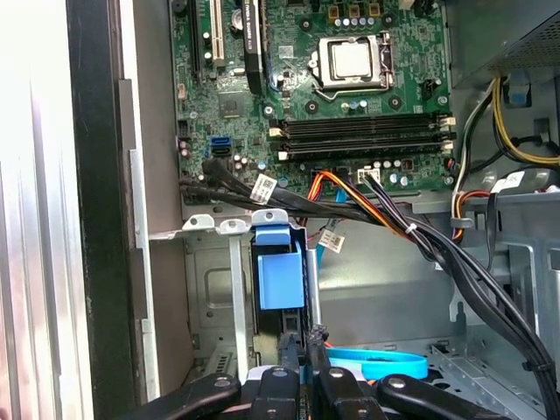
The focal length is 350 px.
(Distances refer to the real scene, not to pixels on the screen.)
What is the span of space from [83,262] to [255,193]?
0.393 feet

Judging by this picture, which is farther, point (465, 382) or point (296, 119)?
point (296, 119)

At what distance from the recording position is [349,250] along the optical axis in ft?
1.073

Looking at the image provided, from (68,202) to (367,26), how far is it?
0.319 meters

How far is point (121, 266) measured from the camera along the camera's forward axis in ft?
0.485

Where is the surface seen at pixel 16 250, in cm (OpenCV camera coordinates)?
(-24.6, 3.4, 31.9)

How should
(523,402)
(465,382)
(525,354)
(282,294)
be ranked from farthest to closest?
1. (465,382)
2. (523,402)
3. (525,354)
4. (282,294)

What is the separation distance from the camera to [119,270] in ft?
0.485

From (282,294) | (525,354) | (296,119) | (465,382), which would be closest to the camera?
(282,294)

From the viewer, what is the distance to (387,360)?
183mm

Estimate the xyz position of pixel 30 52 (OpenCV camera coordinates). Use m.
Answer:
(-0.234, -0.151, 0.320)

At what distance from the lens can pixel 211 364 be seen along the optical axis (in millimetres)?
295

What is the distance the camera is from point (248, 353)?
17.2 cm

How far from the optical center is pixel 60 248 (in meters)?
0.320

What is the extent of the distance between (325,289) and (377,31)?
241 millimetres

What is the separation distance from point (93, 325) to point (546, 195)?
253 millimetres

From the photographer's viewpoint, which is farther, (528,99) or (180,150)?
(528,99)

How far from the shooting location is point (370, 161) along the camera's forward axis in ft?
0.997

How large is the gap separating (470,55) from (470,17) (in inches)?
1.18

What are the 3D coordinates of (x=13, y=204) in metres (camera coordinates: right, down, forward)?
(-0.249, -0.009, 0.319)

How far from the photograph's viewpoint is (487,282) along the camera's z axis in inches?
8.86

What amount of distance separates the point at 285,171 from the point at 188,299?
5.77 inches
